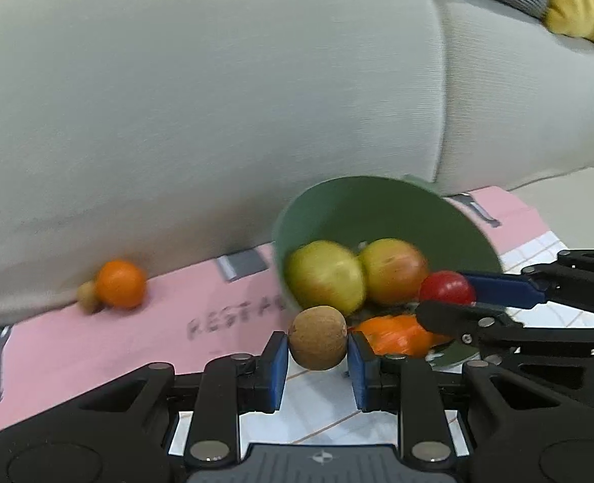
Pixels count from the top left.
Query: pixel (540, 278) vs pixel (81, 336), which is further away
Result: pixel (81, 336)
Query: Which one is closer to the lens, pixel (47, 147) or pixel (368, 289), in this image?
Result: pixel (47, 147)
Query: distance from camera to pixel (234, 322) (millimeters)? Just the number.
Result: 294
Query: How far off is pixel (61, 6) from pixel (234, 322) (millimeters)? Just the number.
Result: 279
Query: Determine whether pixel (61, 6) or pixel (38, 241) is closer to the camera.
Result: pixel (61, 6)
